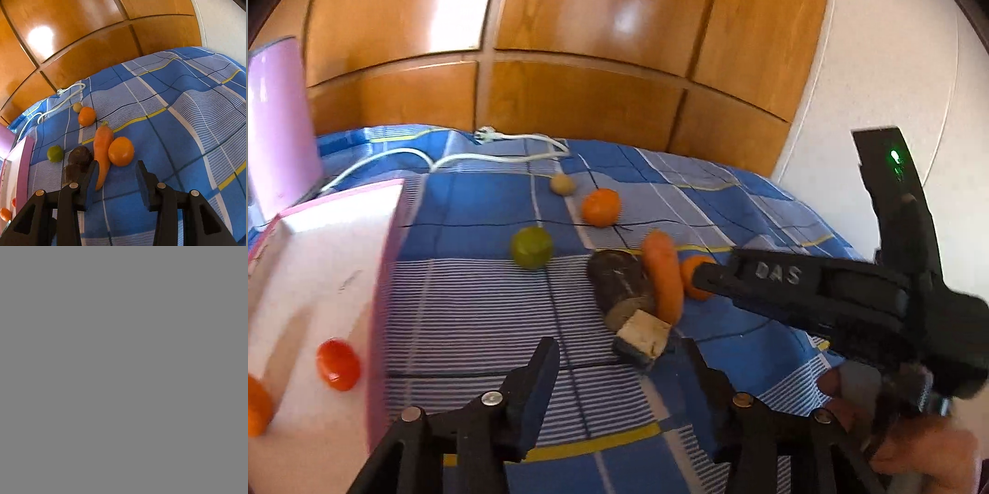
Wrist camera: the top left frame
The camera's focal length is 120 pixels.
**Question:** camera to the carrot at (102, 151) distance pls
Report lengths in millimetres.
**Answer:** 152 millimetres

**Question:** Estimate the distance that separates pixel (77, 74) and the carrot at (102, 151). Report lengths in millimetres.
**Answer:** 389 millimetres

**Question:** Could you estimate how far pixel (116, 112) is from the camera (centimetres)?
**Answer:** 23.0 centimetres

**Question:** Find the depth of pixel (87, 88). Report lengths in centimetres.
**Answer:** 34.2 centimetres

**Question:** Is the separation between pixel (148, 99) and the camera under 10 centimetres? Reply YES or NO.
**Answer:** NO

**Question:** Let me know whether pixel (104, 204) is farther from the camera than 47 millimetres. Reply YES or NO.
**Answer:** YES

